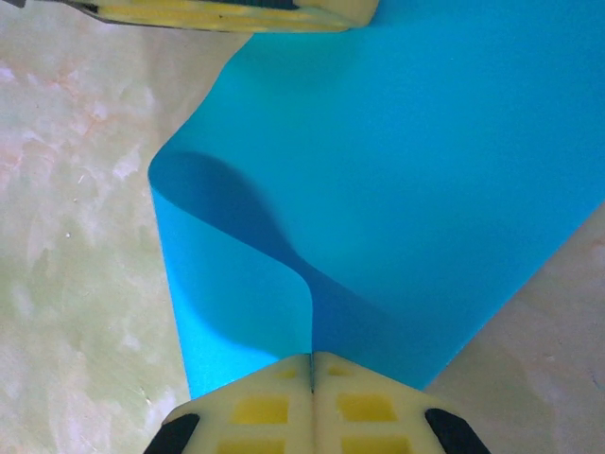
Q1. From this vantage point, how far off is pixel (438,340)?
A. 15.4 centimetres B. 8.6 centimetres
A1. B. 8.6 centimetres

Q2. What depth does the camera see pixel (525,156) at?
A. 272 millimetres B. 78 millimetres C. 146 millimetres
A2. B. 78 millimetres

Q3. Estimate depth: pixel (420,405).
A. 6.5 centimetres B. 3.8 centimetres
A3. A. 6.5 centimetres

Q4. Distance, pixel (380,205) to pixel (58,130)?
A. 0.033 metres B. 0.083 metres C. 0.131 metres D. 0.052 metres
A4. C. 0.131 metres

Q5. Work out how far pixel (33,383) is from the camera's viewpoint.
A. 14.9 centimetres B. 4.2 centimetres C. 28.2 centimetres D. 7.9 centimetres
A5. A. 14.9 centimetres

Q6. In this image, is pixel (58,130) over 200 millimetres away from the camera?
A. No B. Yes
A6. A. No

